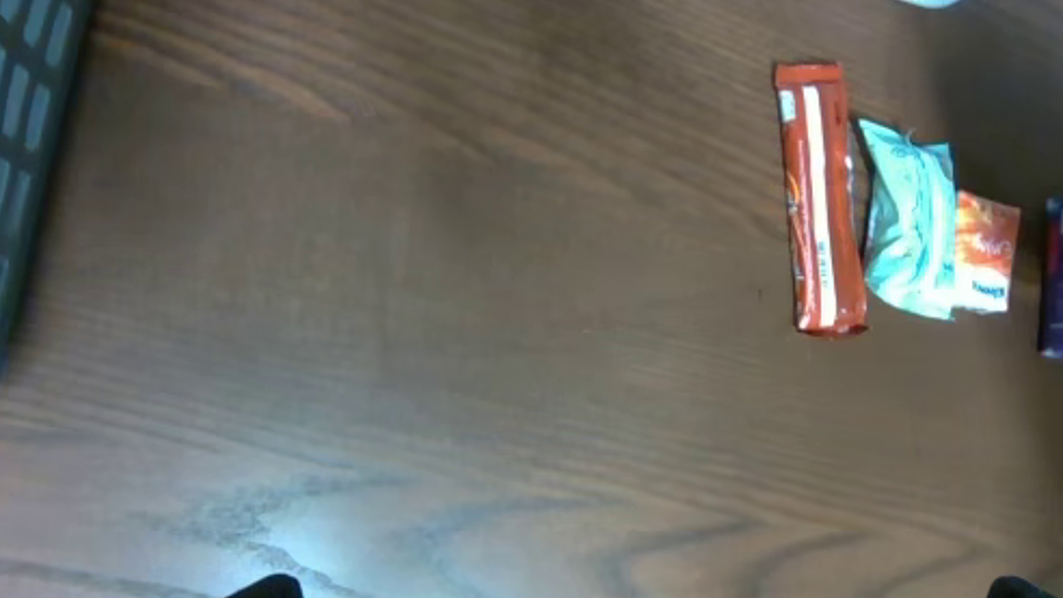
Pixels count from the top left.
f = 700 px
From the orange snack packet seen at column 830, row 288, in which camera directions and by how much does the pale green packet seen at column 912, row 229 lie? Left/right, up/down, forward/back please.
0.055 meters to the right, 0.039 meters up, 0.005 meters forward
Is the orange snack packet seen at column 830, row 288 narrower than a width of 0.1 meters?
yes
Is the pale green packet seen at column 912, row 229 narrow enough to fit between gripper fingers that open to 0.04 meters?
no
